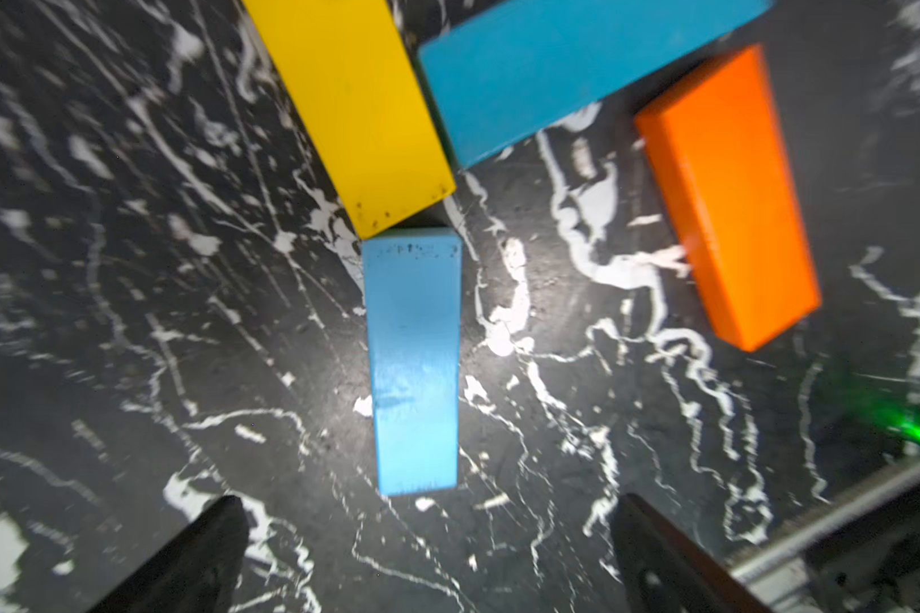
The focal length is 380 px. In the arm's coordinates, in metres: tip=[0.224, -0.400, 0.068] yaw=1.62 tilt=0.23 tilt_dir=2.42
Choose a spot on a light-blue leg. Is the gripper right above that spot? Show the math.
Light-blue leg: pixel (414, 363)
Going straight down, the gripper lands at: (414, 426)
Gap right in the image ≈ 0.000 m
Gap up in the image ≈ 0.023 m
Image right, in the arm's axes = (cos(yaw), sin(yaw)) = (cos(1.62), sin(1.62)) = (-0.049, 0.999)
Image up, in the arm's axes = (-sin(yaw), cos(yaw)) = (-0.999, -0.049)
Move = gap right · image right + gap up · image up = 0.000 · (-0.049, 0.999) + 0.023 · (-0.999, -0.049) = (-0.023, -0.001) m
Target = tip + move = (0.224, -0.400) + (-0.023, -0.001) = (0.201, -0.401) m
Distance to move = √((-0.023)² + (-0.001)²) = 0.023 m
Lined up (within 0.02 m)? 0.023 ≥ 0.02, so no
